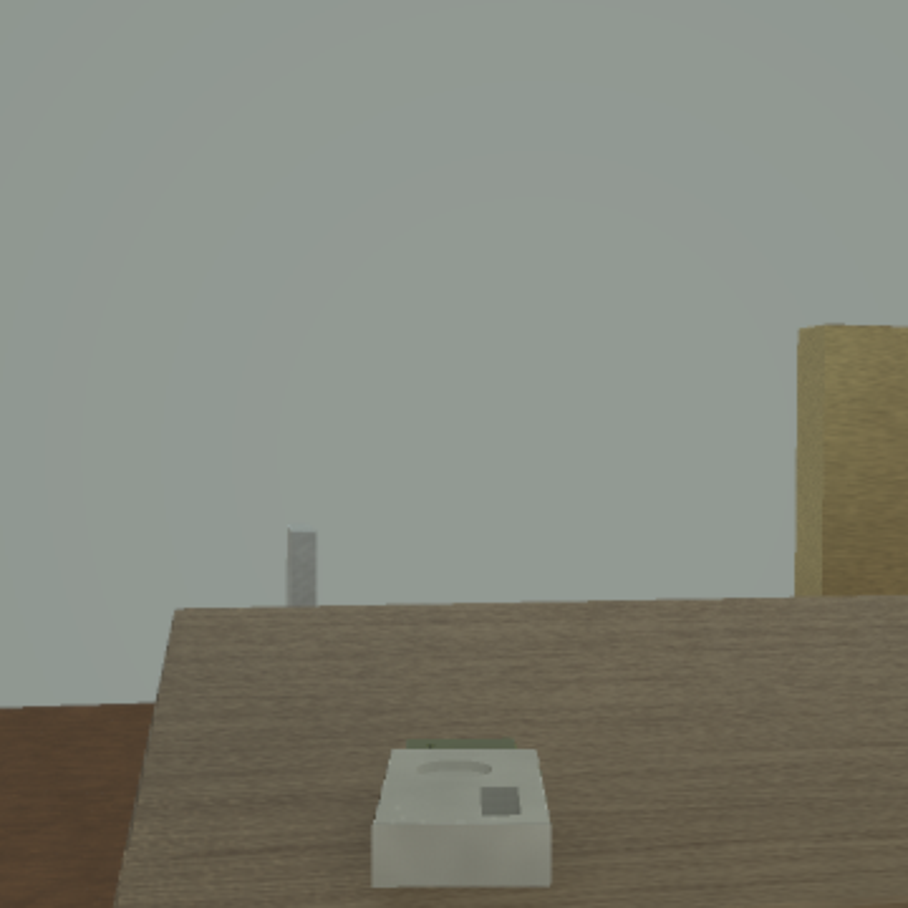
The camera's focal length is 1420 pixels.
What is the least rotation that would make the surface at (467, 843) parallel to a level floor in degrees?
90

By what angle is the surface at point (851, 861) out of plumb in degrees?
90

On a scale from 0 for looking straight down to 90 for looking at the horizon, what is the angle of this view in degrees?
89

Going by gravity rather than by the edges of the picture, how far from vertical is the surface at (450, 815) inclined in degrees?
88

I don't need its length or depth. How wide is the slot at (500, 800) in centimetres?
1.5

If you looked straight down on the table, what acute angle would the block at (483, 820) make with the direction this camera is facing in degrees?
1

